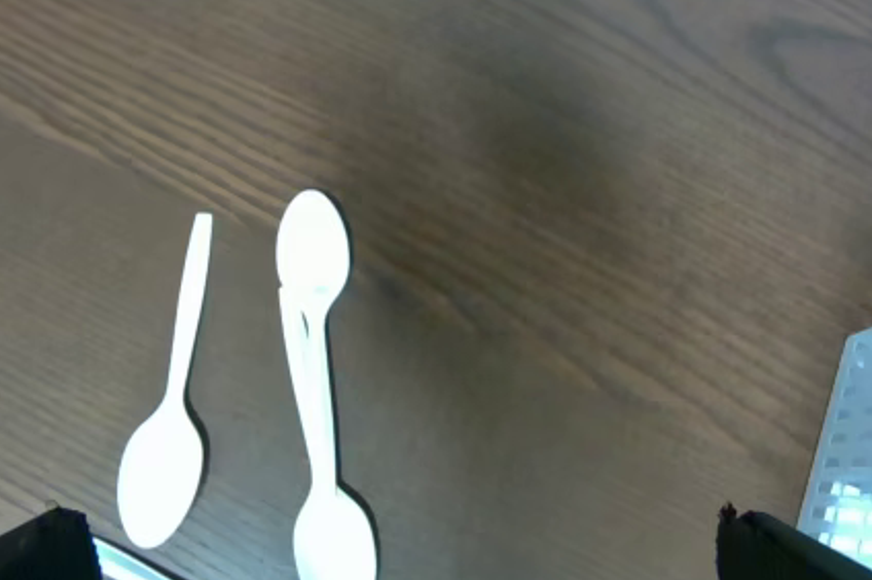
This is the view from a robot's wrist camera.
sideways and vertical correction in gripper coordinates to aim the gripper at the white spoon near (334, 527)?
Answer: left 3.2 cm / down 16.4 cm
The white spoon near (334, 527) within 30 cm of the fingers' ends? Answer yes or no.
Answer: yes
